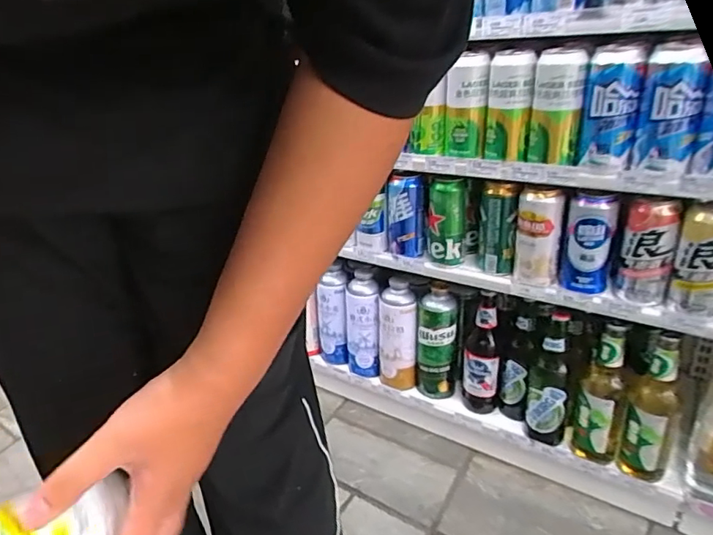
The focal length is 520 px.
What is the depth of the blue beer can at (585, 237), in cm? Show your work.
Endpoints: (596, 192), (579, 293)
Actual size: about 15.4 cm
Size in pixels = sqrt((596 - 579)^2 + (293 - 192)^2) = 102 px
Depth = focal length * actual size / size in pixels = 520 * 15.4 / 102 = 78.5 cm
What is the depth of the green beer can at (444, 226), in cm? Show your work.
Endpoints: (446, 177), (444, 265)
Actual size: about 15.9 cm
Size in pixels = sqrt((446 - 444)^2 + (265 - 177)^2) = 88 px
Depth = focal length * actual size / size in pixels = 520 * 15.9 / 88 = 94.0 cm
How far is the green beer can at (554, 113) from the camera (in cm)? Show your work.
Endpoints: (565, 47), (548, 164)
Actual size: about 17.1 cm
Size in pixels = sqrt((565 - 548)^2 + (164 - 47)^2) = 118 px
Depth = focal length * actual size / size in pixels = 520 * 17.1 / 118 = 75.4 cm
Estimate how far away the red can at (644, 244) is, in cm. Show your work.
Endpoints: (658, 198), (638, 303)
Actual size: about 15.5 cm
Size in pixels = sqrt((658 - 638)^2 + (303 - 198)^2) = 107 px
Depth = focal length * actual size / size in pixels = 520 * 15.5 / 107 = 75.3 cm
